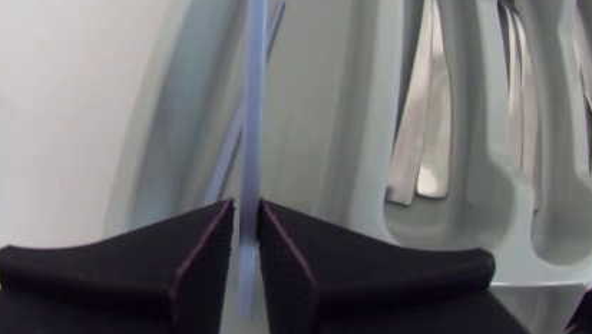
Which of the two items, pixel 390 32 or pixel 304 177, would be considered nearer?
pixel 390 32

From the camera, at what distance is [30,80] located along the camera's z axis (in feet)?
0.54

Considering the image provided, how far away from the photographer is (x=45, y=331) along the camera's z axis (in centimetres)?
3.3

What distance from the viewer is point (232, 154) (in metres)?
0.15

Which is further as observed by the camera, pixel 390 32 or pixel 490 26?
pixel 490 26

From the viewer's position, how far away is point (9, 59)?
16.8 centimetres

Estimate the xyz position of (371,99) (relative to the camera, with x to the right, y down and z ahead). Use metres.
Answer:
(0.026, -0.022, 0.108)

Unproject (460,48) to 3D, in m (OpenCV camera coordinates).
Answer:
(0.095, -0.062, 0.157)

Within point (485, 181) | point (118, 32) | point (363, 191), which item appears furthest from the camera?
point (118, 32)

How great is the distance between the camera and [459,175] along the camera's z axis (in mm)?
149

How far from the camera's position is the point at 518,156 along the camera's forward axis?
0.486 ft

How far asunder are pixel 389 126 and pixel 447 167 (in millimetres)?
65

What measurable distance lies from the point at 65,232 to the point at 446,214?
20.1 centimetres

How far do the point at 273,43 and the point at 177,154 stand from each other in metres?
0.08

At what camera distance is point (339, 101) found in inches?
6.11

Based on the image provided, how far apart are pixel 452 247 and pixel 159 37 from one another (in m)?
0.16

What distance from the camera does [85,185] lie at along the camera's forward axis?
0.496 feet

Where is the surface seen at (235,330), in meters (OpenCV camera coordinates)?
(-0.025, 0.078, 0.138)

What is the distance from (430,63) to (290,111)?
7.9 centimetres

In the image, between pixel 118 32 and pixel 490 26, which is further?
pixel 118 32

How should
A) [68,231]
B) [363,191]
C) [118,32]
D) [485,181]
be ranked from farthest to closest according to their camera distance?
[118,32] → [68,231] → [485,181] → [363,191]

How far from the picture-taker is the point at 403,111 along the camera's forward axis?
0.15 meters

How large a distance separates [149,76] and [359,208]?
8.8 cm
